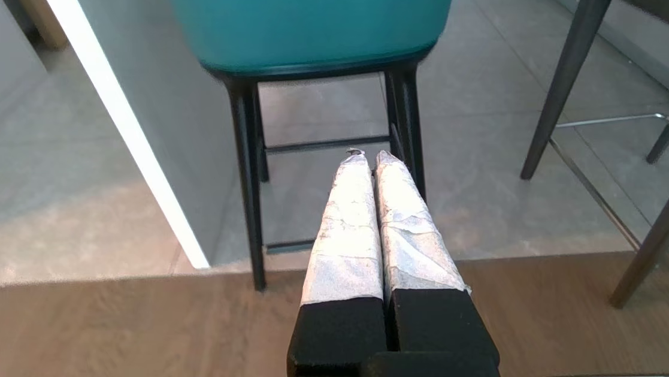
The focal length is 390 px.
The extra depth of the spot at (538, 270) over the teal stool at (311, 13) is 17.6 in.
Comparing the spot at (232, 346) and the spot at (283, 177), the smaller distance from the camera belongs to the spot at (232, 346).
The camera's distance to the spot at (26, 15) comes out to 77.6 in.
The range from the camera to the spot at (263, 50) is 19.9 in.
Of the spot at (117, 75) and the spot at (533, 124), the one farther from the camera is the spot at (533, 124).
